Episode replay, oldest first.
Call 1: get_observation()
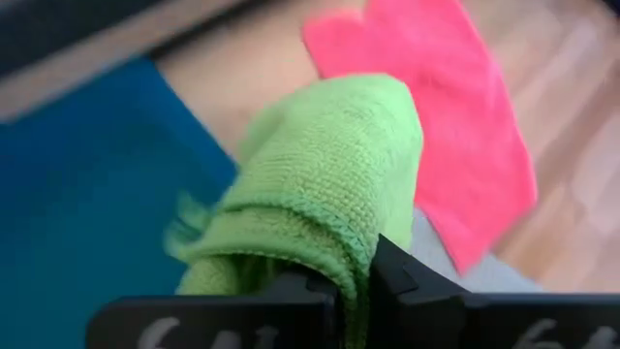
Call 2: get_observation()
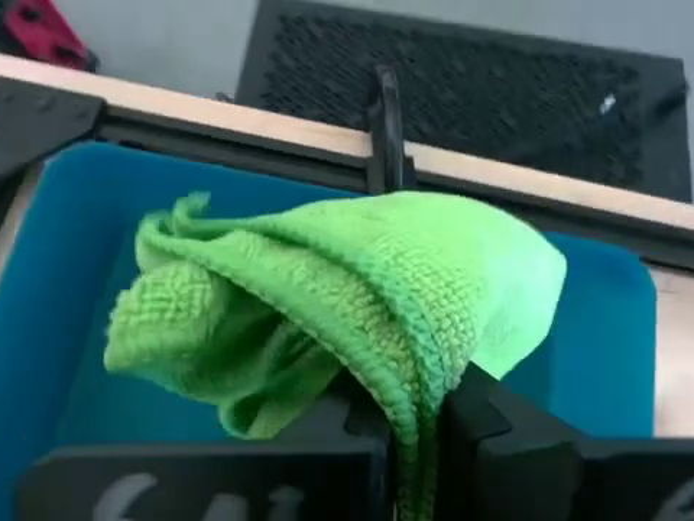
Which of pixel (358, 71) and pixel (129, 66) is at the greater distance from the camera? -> Pixel (129, 66) is further away.
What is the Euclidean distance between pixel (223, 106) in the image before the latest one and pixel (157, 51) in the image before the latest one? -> The distance is about 7.3 centimetres.
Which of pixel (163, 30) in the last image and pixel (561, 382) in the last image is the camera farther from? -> That would be pixel (163, 30) in the last image.
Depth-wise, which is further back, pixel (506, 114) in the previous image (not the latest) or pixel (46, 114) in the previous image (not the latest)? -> Pixel (506, 114) in the previous image (not the latest) is the more distant one.
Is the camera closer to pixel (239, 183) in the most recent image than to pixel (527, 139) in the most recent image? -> Yes.
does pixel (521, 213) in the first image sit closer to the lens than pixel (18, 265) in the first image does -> No.
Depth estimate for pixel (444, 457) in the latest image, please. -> Maybe 7.2 centimetres.
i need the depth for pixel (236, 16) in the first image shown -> It's 30.8 centimetres away.
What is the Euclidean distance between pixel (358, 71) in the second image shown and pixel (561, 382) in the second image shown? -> Just about 49.1 centimetres.
